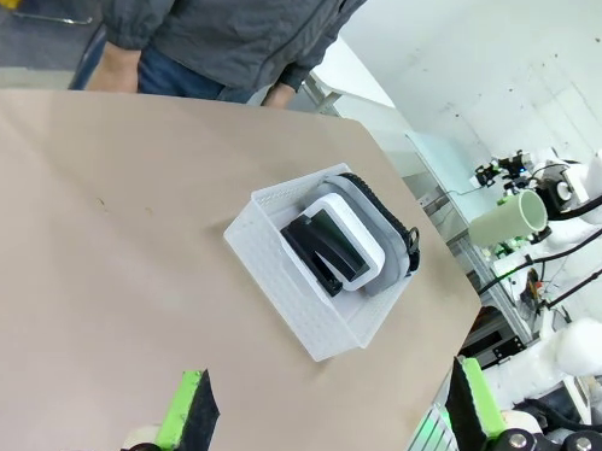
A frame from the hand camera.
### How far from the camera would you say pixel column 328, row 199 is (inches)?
approx. 23.7in

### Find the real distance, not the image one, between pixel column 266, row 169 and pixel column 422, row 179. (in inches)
approx. 67.9in

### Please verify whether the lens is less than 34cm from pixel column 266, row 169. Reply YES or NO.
NO

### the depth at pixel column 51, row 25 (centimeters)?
approx. 171.1cm

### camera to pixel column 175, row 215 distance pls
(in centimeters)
approx. 48.5cm

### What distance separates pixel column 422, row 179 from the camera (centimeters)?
approx. 224.5cm

